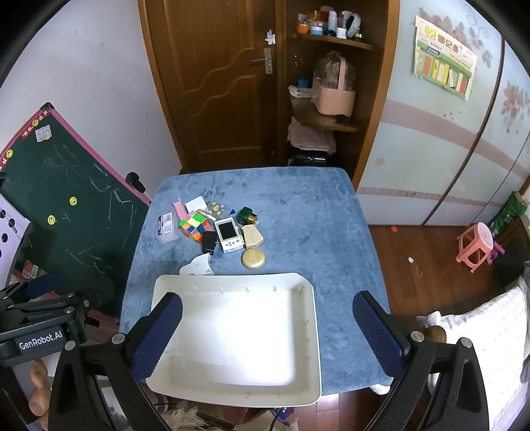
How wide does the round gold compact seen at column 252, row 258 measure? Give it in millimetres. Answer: It measures about 54mm.
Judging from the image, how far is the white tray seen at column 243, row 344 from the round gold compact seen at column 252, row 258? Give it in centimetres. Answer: ~19cm
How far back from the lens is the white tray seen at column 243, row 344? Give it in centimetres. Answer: I'd estimate 37cm.
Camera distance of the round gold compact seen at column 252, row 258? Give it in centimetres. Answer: The round gold compact seen at column 252, row 258 sits about 46cm away.
